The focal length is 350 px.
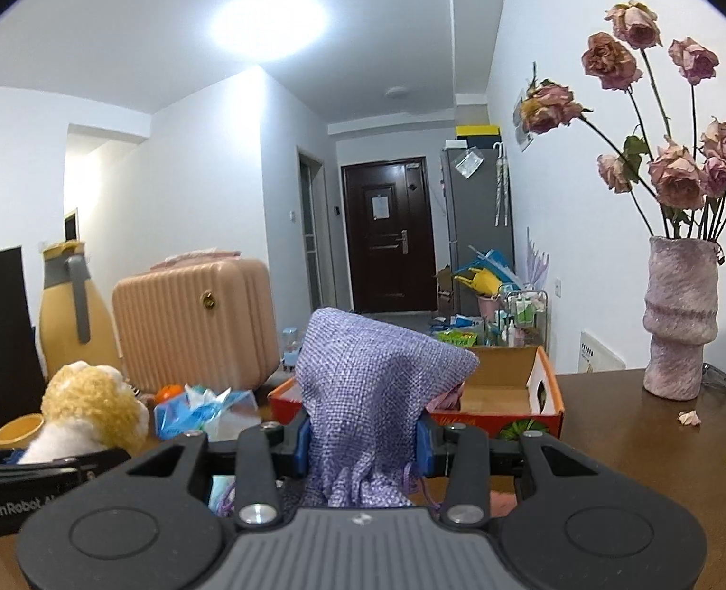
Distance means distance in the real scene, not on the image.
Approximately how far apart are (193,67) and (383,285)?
3.615 m

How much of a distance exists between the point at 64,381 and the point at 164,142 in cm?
360.8

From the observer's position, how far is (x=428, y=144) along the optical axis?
4.413m

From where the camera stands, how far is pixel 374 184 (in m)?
4.700

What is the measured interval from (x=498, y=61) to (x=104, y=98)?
342.3 cm

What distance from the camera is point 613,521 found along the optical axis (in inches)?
1.63

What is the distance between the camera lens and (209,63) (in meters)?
2.333

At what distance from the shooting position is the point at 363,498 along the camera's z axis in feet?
0.307

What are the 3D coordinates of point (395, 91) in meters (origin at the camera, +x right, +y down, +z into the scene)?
(0.358, -2.294, 3.493)

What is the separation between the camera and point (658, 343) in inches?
15.55

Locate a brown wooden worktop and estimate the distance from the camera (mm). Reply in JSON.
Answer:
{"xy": [647, 412], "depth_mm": 353}

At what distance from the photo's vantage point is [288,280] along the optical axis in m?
3.161

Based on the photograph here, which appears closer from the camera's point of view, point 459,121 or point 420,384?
point 420,384

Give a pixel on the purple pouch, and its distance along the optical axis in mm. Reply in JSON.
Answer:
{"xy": [372, 388], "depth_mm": 113}

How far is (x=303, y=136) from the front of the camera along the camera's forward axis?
11.946ft

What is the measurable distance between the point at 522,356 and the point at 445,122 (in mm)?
4438

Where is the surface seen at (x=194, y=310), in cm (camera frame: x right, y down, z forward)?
(-26.8, 2.0, 51.8)

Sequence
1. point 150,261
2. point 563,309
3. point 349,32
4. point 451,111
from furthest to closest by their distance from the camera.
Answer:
1. point 451,111
2. point 150,261
3. point 349,32
4. point 563,309

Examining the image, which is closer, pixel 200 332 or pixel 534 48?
pixel 200 332
